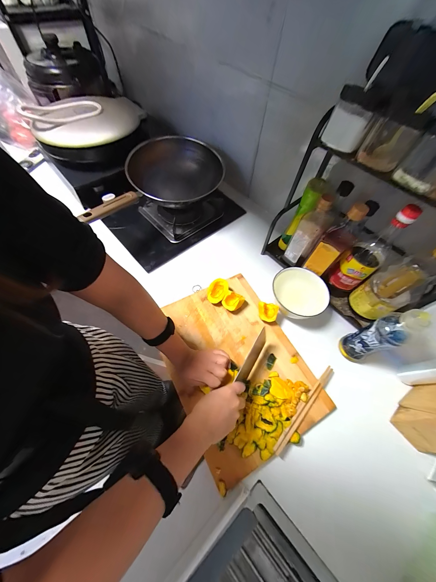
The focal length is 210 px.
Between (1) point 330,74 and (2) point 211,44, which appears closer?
(1) point 330,74

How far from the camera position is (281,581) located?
41.2 cm

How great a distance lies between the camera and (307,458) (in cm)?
59.3

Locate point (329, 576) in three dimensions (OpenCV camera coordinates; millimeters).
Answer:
(194, 493, 368)

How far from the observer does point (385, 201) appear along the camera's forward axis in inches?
21.23

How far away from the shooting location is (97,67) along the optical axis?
818 mm

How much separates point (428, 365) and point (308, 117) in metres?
0.75

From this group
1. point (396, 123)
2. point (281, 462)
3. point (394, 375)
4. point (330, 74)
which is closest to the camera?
point (396, 123)

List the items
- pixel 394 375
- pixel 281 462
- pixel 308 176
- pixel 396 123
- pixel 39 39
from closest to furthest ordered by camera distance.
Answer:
pixel 396 123 < pixel 394 375 < pixel 281 462 < pixel 308 176 < pixel 39 39

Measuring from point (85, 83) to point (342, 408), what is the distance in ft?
4.83

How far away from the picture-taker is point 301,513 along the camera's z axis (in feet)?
1.68

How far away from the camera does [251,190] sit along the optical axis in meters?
0.90

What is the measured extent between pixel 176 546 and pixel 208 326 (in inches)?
15.58

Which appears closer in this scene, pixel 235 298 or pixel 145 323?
pixel 145 323

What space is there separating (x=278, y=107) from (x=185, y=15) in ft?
1.39

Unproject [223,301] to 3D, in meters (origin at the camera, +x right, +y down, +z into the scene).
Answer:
(0.014, 0.029, 0.580)

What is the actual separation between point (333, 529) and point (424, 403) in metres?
0.34

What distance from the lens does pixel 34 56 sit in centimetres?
82.0

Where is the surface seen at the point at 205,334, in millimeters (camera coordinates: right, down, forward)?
(-33, 112, 557)

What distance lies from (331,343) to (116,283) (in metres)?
0.62

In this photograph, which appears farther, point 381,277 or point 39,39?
point 39,39

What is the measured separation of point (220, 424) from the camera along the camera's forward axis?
1.112ft

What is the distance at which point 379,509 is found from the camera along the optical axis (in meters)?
0.47
